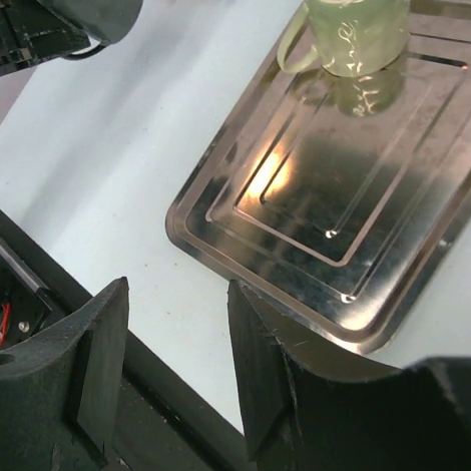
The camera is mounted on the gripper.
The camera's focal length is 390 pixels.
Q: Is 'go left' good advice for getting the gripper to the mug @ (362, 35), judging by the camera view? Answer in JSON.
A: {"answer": "no"}
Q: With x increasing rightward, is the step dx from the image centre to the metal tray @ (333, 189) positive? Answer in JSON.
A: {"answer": "yes"}
